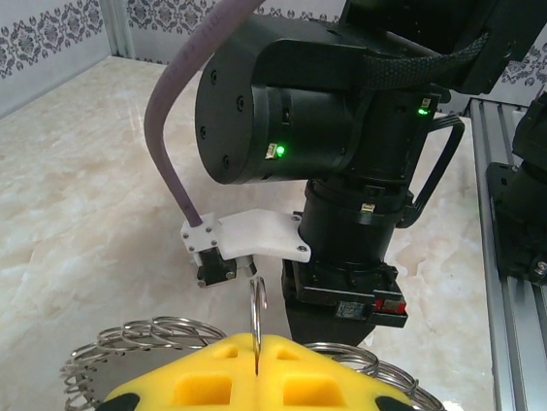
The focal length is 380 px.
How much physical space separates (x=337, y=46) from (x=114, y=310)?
29.9 centimetres

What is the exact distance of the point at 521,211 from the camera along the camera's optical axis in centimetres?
42.7

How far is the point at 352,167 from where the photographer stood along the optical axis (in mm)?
197

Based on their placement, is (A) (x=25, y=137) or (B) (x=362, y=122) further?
(A) (x=25, y=137)

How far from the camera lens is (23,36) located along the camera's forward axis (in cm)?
63.3

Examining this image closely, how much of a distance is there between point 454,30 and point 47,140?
55.8 centimetres

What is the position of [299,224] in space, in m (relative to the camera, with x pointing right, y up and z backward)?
(0.016, -0.012, -0.239)

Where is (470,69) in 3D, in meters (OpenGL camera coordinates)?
(0.082, 0.056, -0.163)

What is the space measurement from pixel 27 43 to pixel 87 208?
408 mm

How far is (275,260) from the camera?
1.288 ft

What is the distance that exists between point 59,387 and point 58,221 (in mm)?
200

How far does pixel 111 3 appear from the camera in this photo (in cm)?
78.2

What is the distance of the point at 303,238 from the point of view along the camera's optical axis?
0.23 metres

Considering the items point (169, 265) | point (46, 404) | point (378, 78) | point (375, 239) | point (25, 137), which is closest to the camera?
point (378, 78)

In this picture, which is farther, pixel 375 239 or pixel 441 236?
pixel 441 236

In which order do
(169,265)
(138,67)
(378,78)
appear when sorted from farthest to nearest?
1. (138,67)
2. (169,265)
3. (378,78)

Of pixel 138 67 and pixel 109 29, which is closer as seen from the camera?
pixel 138 67

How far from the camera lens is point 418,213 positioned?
23.5 cm

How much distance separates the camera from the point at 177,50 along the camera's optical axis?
2.699 ft

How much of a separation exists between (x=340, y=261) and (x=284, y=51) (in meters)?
0.12

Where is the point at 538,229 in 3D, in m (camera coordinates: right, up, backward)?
(0.286, -0.026, -0.422)

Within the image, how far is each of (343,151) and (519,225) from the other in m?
0.35

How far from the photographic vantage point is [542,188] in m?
0.40
